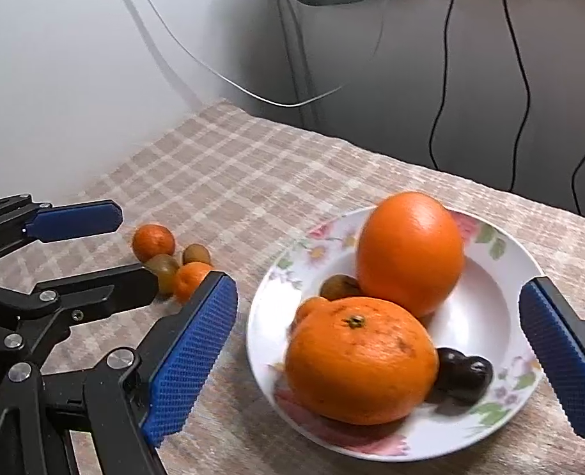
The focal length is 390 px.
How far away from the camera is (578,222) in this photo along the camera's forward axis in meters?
0.255

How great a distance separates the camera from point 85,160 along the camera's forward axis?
1.556 ft

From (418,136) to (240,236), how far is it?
30.7 cm

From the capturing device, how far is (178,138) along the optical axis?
1.679 ft

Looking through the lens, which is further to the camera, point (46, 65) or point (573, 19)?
point (46, 65)

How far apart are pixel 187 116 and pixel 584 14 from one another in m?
0.515

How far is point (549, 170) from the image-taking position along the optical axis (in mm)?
380

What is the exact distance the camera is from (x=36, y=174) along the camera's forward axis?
0.432m

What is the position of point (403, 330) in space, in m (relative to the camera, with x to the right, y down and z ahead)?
(0.050, 0.045, 0.177)

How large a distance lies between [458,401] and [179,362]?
0.520 feet

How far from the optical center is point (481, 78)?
1.249 ft

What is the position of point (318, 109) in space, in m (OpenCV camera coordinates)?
(0.041, -0.218, 0.649)

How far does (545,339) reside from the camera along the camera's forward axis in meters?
0.086

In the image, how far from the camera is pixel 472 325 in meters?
0.221

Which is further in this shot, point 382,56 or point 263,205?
point 382,56

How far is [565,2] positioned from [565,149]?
0.545ft

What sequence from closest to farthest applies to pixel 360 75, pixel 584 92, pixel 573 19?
pixel 573 19 → pixel 584 92 → pixel 360 75

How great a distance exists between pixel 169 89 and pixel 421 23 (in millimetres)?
353

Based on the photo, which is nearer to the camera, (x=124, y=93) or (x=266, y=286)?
(x=266, y=286)

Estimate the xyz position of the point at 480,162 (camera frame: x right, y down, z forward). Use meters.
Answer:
(0.237, -0.092, 0.453)

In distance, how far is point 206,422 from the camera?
0.226 meters

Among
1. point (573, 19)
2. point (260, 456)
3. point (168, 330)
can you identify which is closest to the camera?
point (168, 330)

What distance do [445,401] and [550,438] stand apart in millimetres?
65
